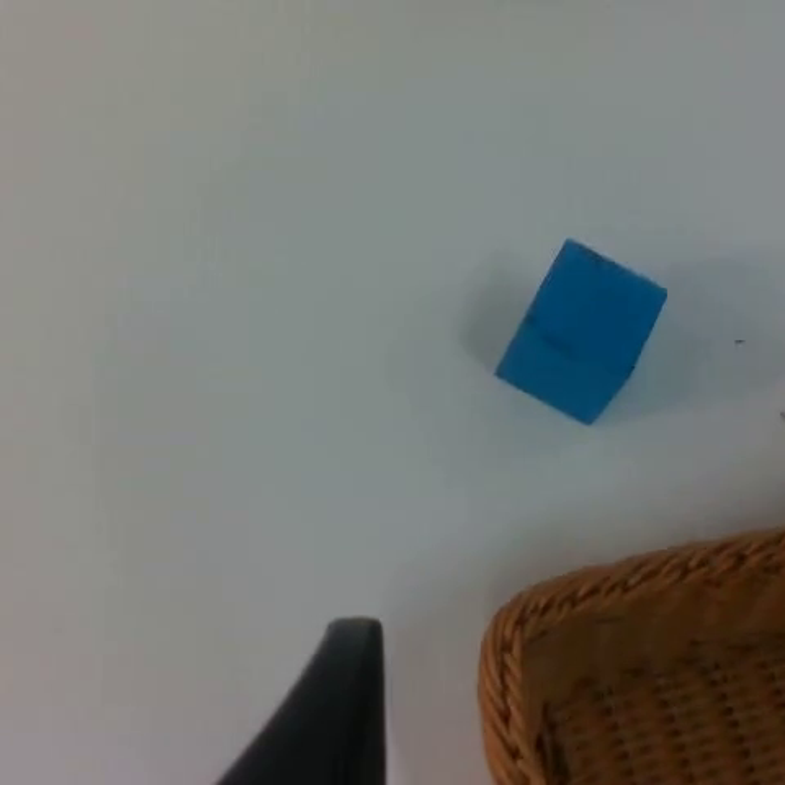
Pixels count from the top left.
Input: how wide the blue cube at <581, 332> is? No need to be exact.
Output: 5 centimetres.
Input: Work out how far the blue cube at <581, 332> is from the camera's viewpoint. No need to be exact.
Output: 41 centimetres.
